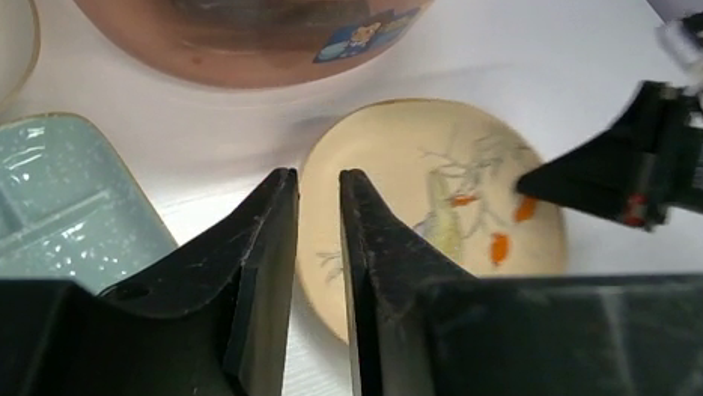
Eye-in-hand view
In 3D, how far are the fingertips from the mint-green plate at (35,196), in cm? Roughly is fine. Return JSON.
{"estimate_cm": 29}

